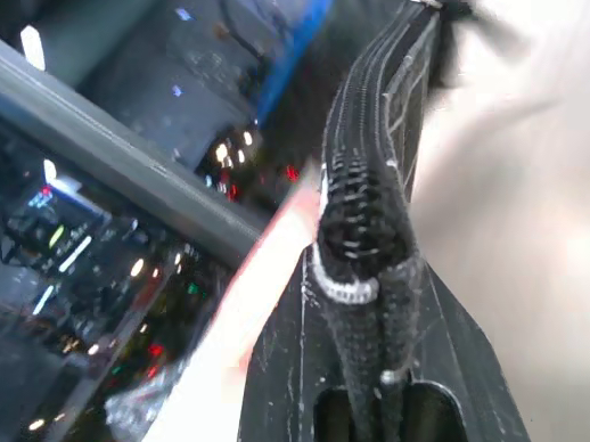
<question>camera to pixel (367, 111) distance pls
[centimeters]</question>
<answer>Seen from the camera, pixel (367, 111) lies at a depth of 7.4 cm.</answer>
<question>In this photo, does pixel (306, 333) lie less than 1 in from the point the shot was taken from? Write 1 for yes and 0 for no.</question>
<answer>0</answer>
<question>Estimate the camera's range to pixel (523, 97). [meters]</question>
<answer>The range from the camera to pixel (523, 97) is 0.249 m.</answer>
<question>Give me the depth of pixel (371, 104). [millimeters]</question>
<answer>The distance between the lens and pixel (371, 104) is 76 mm.</answer>
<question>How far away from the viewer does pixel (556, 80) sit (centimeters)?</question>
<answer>The depth of pixel (556, 80) is 23.1 cm.</answer>
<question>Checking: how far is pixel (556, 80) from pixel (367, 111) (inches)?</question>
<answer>A string stretched from pixel (556, 80) to pixel (367, 111) would measure 8.2 in.</answer>
